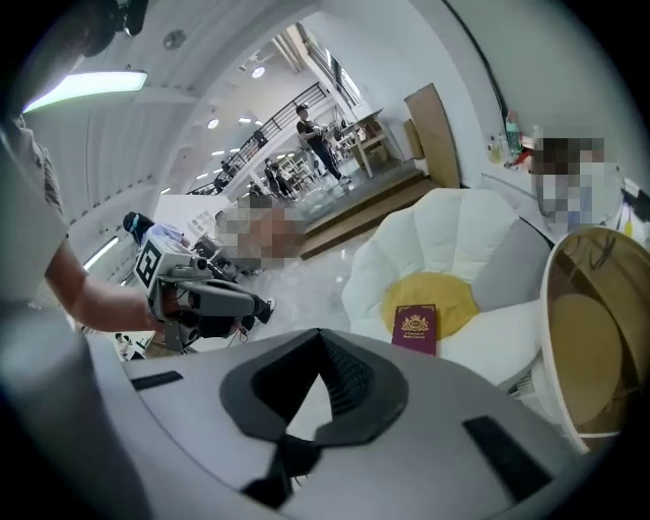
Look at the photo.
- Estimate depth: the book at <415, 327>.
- 48.1 cm
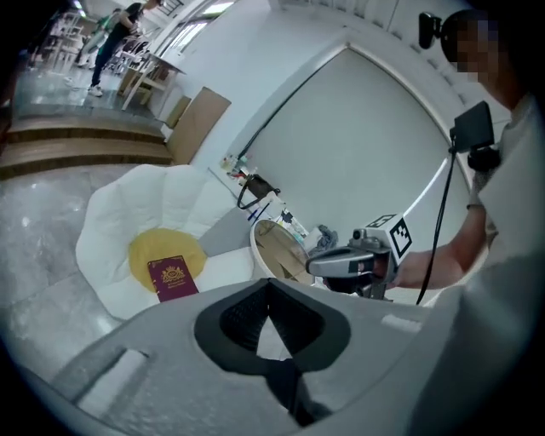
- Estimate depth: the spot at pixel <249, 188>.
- 141.0 cm
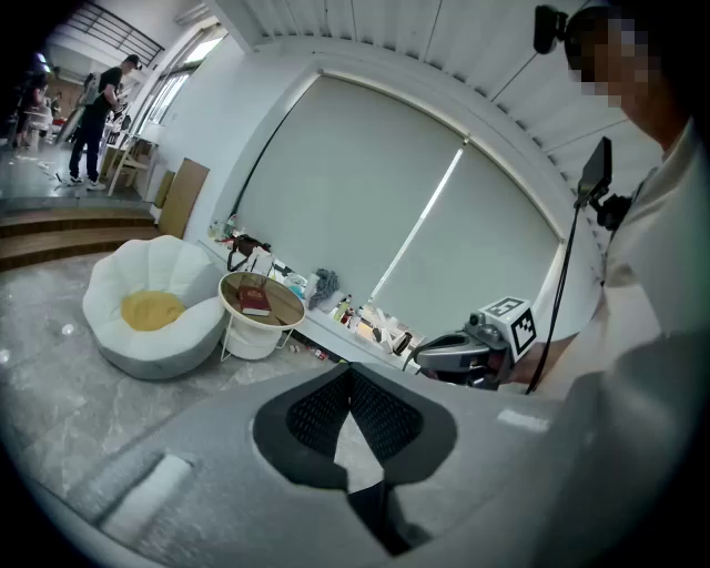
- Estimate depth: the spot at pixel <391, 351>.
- 156.9 cm
